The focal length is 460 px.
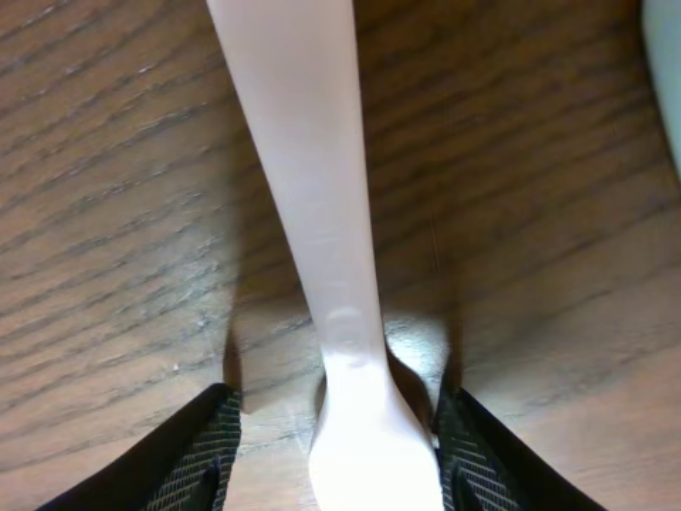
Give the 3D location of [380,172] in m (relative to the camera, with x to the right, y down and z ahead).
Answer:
(0.007, -0.014, 0.078)

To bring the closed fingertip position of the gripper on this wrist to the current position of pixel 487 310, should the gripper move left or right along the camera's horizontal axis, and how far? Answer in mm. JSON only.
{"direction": "right", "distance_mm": 29}

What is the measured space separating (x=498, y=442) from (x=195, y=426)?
0.050 meters

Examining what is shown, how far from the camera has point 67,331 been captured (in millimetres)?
95

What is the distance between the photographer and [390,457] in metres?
0.097

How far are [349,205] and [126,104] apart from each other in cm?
4.1

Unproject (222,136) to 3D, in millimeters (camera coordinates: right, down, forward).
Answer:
(-20, -20, 78)

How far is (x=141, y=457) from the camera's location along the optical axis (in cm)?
6.8

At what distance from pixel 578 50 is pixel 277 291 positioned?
0.064 m

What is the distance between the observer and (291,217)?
0.081 m

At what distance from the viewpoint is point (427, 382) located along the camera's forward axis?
94 mm

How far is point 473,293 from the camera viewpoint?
0.086 metres

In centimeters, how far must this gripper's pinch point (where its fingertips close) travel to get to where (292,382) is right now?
1.2

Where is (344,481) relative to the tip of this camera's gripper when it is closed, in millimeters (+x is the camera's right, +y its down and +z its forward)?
(2, 16, 7)

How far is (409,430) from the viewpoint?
3.72 inches

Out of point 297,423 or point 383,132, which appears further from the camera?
point 297,423

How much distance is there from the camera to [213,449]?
0.082 metres

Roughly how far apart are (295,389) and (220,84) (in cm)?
6.1

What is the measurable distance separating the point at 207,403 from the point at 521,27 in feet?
0.272

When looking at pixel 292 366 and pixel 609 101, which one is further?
pixel 292 366

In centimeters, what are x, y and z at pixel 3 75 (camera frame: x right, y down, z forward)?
(-5.7, -3.0, 7.6)

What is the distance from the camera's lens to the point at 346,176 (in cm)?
7.7

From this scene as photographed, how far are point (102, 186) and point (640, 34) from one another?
0.091m
